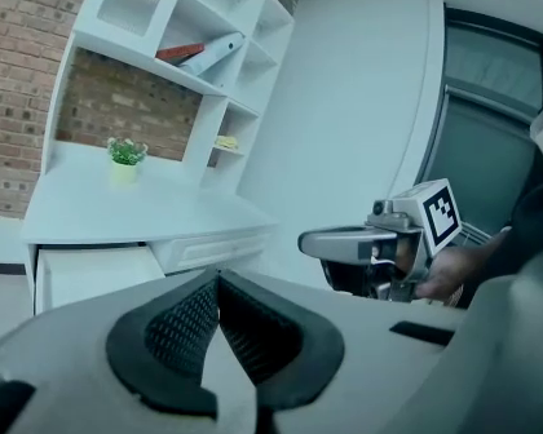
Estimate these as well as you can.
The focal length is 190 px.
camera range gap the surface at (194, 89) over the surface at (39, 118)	18.4 inches.
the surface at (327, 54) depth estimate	41.7 inches.
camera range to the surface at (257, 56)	34.7 inches.
